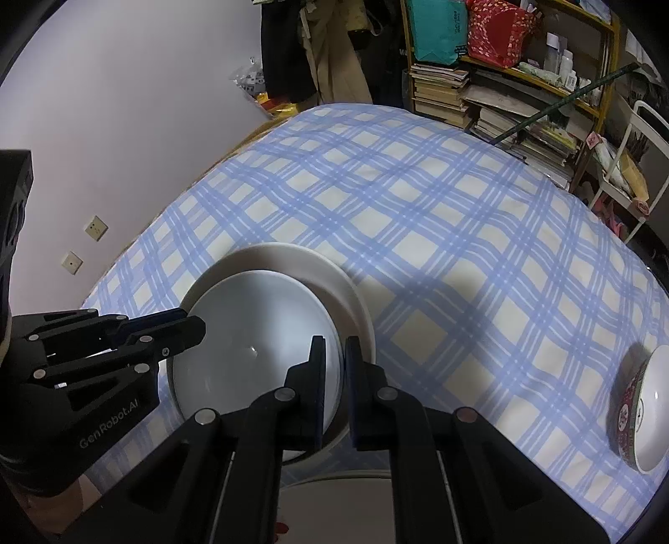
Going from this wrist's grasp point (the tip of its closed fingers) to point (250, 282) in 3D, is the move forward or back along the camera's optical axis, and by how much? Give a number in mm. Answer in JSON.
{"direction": "forward", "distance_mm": 25}

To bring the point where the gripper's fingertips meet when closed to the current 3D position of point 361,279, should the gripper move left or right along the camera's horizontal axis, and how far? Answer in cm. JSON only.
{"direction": "right", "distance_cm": 2.1}

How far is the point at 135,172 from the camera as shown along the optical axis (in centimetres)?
74.7

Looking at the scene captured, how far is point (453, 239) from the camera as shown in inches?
7.93

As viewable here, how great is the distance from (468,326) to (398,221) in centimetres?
11.0

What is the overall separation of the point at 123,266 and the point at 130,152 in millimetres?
767

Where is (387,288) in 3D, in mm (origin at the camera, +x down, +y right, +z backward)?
(8, 41, -192)

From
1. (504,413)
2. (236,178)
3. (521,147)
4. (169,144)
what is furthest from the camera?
(169,144)

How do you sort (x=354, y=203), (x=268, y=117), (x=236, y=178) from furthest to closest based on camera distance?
1. (x=268, y=117)
2. (x=236, y=178)
3. (x=354, y=203)

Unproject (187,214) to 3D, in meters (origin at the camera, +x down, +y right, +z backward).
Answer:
(-0.087, -0.203, -0.310)

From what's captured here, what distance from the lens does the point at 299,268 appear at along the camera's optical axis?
5.99 inches

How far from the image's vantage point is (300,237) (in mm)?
231

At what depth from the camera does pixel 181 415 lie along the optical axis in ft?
0.404

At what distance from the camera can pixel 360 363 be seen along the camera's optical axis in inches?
3.86

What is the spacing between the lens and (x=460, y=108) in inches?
26.09

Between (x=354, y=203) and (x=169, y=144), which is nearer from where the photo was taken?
(x=354, y=203)

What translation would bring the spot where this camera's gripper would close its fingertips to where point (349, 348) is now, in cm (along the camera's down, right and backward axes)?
(-0.6, 0.6, 2.2)

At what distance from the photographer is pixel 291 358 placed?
151 mm

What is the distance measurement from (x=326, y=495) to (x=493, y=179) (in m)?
0.317

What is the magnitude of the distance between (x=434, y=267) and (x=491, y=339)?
71mm

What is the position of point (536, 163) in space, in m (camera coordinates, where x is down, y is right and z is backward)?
(-0.395, 0.704, -0.625)

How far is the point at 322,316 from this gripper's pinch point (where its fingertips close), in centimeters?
1.8

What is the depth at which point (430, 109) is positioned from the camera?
748 mm

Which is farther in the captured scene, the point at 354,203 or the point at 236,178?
the point at 236,178

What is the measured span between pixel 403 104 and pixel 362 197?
86.3cm

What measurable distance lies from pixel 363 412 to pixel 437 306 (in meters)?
0.123

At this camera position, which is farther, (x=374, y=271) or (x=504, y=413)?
(x=374, y=271)
